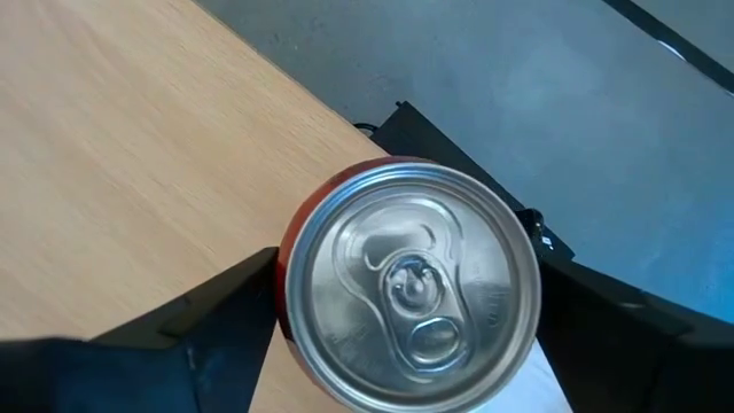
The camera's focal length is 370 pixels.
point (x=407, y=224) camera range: 0.08 m
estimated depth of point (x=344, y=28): 1.25 m
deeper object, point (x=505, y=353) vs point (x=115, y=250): Point (x=115, y=250)
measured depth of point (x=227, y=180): 0.20 m
